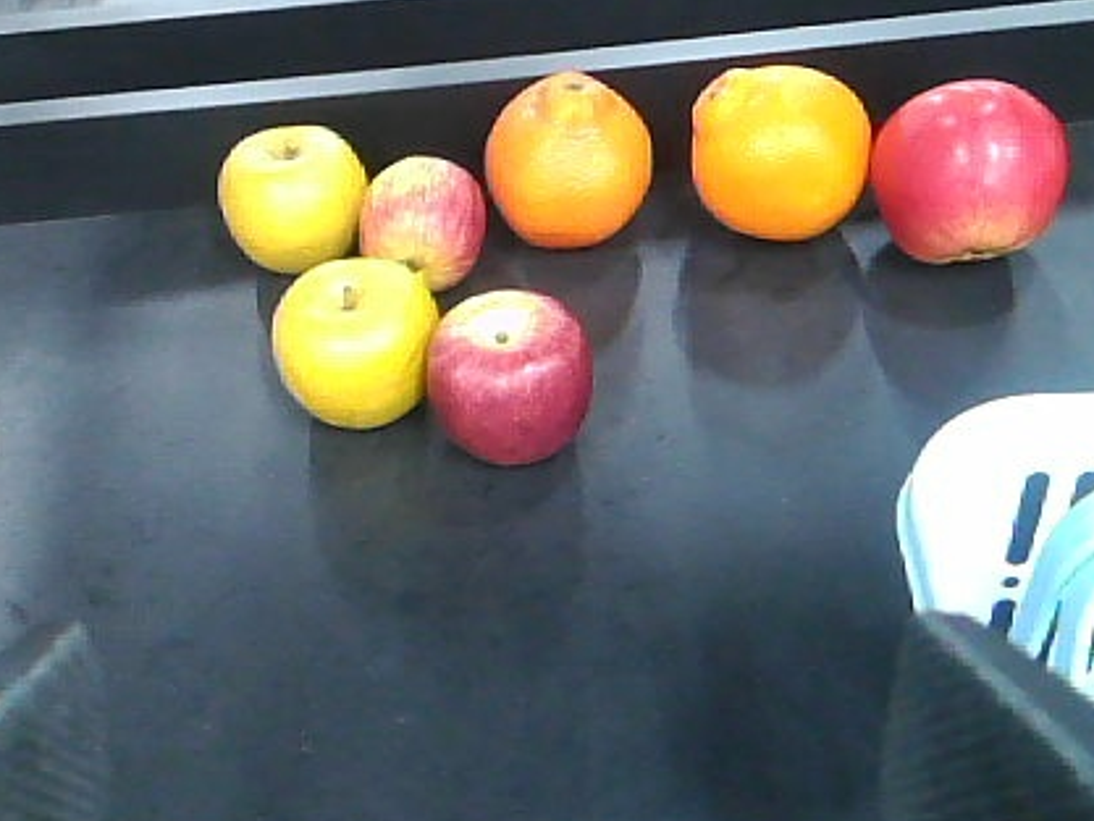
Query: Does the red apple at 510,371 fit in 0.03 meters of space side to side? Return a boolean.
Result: false
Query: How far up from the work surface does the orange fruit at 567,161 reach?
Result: It's 0.087 meters tall.
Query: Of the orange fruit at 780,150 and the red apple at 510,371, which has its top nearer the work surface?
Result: The red apple is less tall.
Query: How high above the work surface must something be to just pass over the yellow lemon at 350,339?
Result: Its top is 0.064 meters up.
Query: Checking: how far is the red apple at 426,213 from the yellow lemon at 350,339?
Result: It's about 0.102 meters.
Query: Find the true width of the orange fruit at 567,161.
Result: Maybe 0.090 meters.
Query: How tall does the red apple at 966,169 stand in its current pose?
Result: Its top is 0.089 meters up.
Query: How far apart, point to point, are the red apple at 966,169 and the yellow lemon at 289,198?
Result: Close to 0.339 meters.
